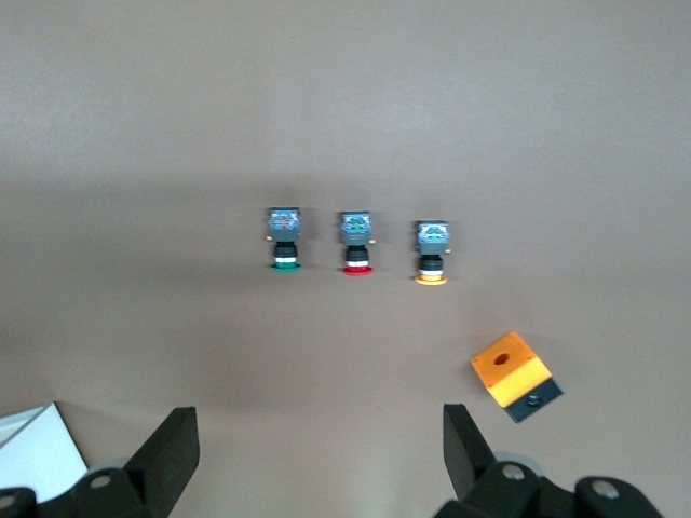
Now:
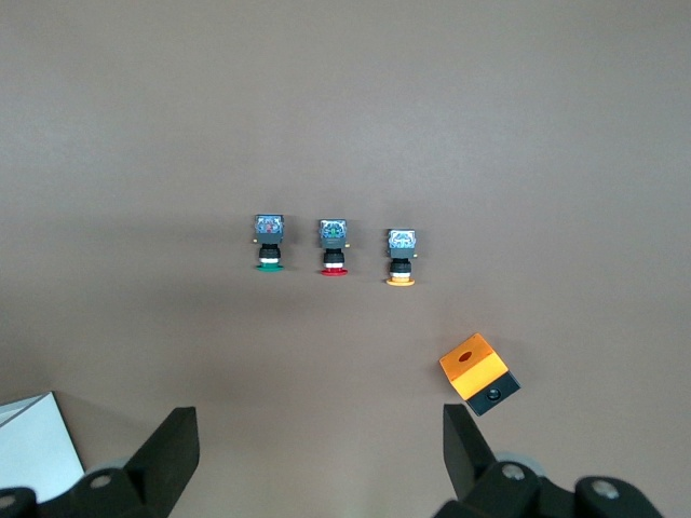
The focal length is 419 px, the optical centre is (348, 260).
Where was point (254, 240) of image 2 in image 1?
[268, 237]
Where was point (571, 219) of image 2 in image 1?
[621, 206]
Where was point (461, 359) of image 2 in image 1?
[497, 362]
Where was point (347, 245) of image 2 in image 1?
[371, 241]
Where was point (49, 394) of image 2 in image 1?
[51, 405]
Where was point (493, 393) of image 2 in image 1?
[534, 399]
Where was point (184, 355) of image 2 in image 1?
[195, 361]
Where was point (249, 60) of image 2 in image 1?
[256, 29]
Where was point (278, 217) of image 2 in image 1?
[294, 211]
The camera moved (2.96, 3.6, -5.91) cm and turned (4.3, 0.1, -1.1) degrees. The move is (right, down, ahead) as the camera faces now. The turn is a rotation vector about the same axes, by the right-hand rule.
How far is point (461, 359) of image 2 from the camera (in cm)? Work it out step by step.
Same point in image 1: (497, 362)
Lens distortion: small
Without the rotation = (497, 362) rotated by (-4.3, -0.1, 1.1) degrees = (497, 399)
Disparity in y = 399 - 359 = 40 px
Pixels from centre = 399 - 260 = 139 px
Depth = (focal length * move down - pixels from centre * move ahead) / disparity = (419 * 3.6 - 139 * (-5.91)) / 40 = (1508.4 - (-821.49)) / 40 = 2329.89 / 40 = 58.2 cm
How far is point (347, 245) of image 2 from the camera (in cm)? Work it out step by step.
Same point in image 1: (371, 241)
Lens distortion: small
Without the rotation = (371, 241) rotated by (-4.3, -0.1, 1.1) degrees = (370, 273)
Disparity in y = 273 - 245 = 28 px
Pixels from centre = 273 - 260 = 13 px
Depth = (focal length * move down - pixels from centre * move ahead) / disparity = (419 * 3.6 - 13 * (-5.91)) / 28 = (1508.4 - (-76.83)) / 28 = 1585.23 / 28 = 56.6 cm
